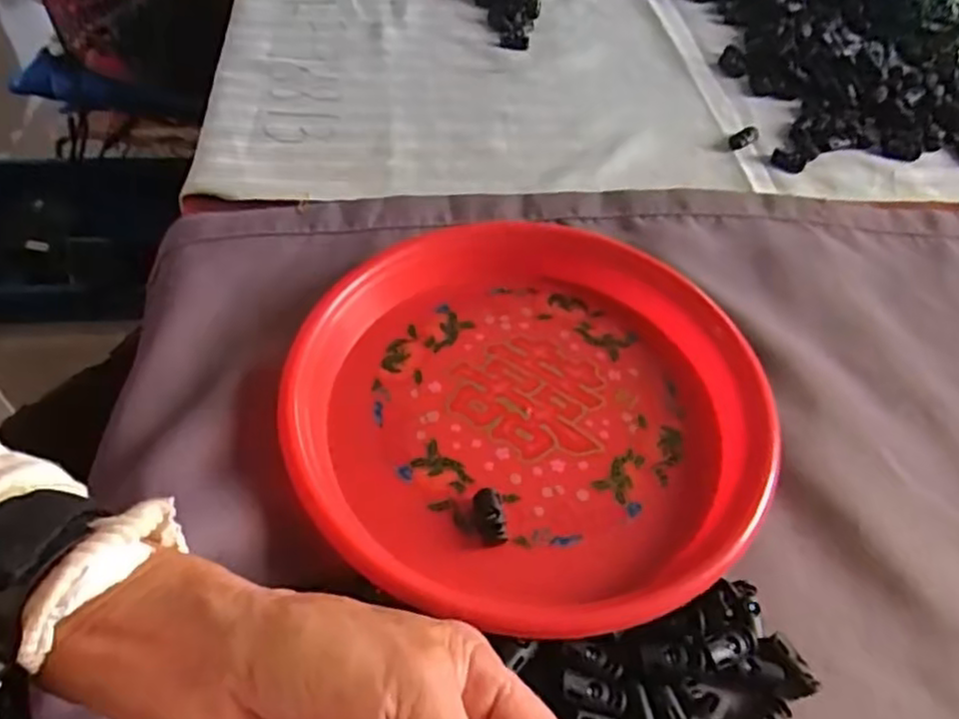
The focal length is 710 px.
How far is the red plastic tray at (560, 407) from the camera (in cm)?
38.8
